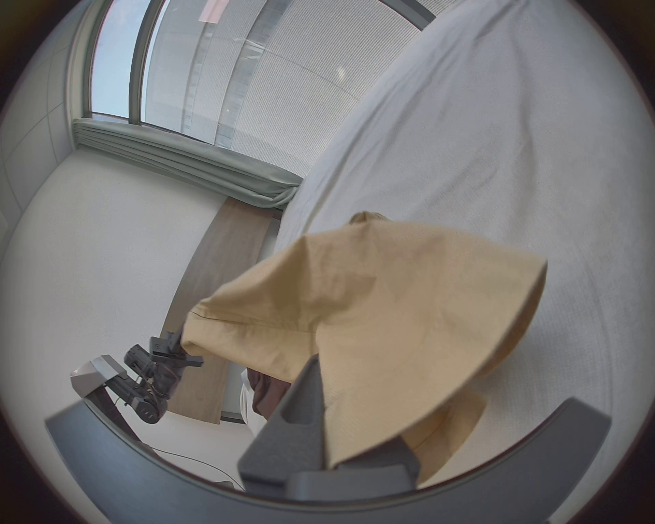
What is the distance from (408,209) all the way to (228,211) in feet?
4.29

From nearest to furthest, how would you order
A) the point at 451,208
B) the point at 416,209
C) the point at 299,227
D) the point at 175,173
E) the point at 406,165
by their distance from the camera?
the point at 451,208, the point at 416,209, the point at 406,165, the point at 299,227, the point at 175,173

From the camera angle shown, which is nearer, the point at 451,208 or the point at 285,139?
the point at 451,208

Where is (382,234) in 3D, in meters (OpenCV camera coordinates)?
(0.043, -0.021, 0.132)

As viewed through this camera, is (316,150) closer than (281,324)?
No

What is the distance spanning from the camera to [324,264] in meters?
0.16

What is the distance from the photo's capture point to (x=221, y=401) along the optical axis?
63.9cm

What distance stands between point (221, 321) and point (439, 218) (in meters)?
0.30

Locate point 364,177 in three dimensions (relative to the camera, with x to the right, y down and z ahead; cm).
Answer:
(8.3, -18.8, 36.2)

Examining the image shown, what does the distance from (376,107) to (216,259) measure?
44.14 inches

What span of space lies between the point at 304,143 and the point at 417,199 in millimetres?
1199

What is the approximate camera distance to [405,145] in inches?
10.28

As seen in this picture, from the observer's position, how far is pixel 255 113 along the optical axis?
0.92m

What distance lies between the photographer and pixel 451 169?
167mm

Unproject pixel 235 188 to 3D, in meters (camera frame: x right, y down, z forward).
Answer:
(-0.665, -0.539, 1.140)

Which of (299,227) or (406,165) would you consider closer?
(406,165)

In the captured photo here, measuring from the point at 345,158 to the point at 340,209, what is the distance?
231mm

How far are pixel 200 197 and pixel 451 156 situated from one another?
5.030 ft

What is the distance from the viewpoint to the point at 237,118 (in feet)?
3.05

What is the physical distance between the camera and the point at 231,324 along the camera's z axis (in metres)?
0.21

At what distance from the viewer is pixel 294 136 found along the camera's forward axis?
3.464 ft

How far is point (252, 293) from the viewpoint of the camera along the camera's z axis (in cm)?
18.5

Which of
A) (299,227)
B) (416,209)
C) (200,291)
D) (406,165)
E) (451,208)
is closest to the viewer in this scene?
(451,208)
